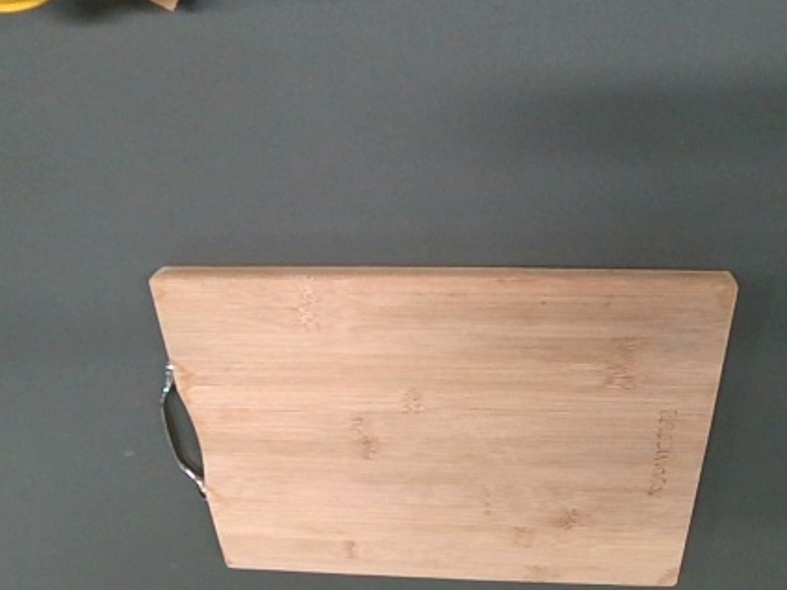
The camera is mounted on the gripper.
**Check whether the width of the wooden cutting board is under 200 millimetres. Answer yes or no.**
No

